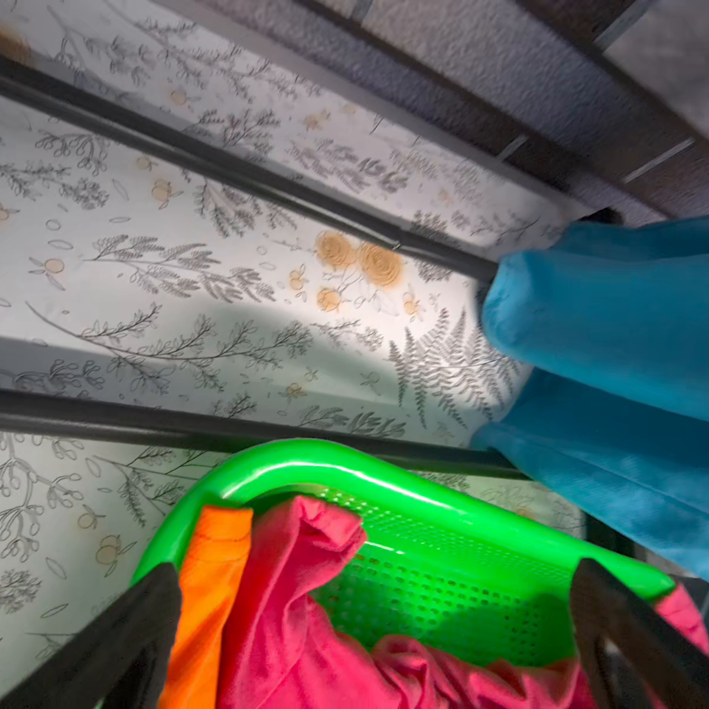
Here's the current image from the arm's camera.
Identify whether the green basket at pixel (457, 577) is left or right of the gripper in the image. The green basket at pixel (457, 577)? right.
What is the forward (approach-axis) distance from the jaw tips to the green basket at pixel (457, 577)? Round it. It's 14 centimeters.
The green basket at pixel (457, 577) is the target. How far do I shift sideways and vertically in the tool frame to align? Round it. Go 7 centimeters right and 19 centimeters down.
